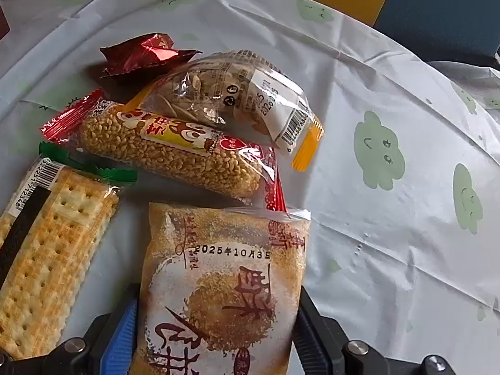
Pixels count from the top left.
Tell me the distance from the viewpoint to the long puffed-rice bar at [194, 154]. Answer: ~0.121 m
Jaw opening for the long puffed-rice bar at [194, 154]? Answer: ~0.026 m
